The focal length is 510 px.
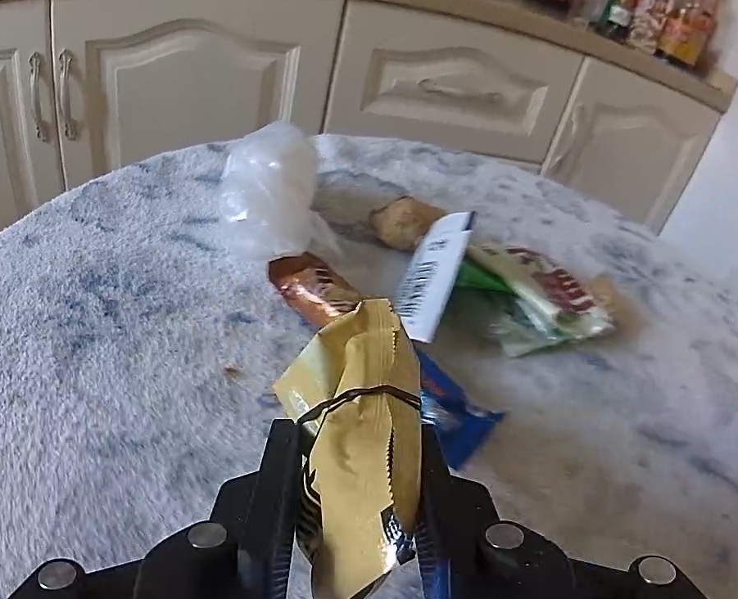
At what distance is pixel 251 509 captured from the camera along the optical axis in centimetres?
8.3

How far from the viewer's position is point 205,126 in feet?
2.282

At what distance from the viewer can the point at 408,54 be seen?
2.252 feet

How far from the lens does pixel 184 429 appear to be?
16.9 centimetres

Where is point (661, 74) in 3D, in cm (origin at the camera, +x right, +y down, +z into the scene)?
(53.0, -40.8, 77.4)

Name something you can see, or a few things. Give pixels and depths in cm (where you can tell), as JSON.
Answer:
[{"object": "blue wrapper", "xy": [454, 412], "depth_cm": 18.9}, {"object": "clear bag", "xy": [265, 188]}, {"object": "round table", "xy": [20, 392], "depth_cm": 16.1}, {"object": "brown wrapper", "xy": [314, 290], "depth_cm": 21.7}, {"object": "yellow snack bag", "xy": [361, 458], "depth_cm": 9.5}, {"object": "green-white packet", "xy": [536, 305], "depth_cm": 23.2}]

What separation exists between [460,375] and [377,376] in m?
0.114

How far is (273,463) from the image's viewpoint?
9.8 centimetres

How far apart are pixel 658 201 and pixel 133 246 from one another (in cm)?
108.9

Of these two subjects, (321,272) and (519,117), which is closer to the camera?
(321,272)

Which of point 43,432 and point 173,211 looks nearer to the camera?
point 43,432

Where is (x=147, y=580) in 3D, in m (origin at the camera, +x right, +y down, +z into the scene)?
(-0.032, 0.041, 0.063)

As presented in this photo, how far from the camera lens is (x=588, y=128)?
83.2 cm

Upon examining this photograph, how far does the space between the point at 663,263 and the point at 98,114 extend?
27.80 inches

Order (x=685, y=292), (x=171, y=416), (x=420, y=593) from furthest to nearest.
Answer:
1. (x=685, y=292)
2. (x=171, y=416)
3. (x=420, y=593)

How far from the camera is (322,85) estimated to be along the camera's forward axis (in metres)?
0.694

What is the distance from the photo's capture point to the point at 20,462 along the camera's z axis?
14.2 centimetres

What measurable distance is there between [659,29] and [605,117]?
0.860 feet
